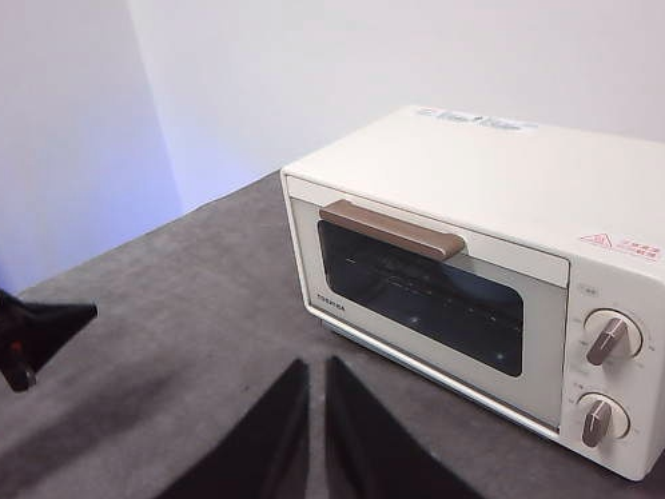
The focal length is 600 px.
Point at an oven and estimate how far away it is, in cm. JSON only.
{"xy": [502, 272], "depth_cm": 44.7}
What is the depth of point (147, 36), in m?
1.338
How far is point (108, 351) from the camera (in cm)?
70.4
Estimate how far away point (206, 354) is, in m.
0.675
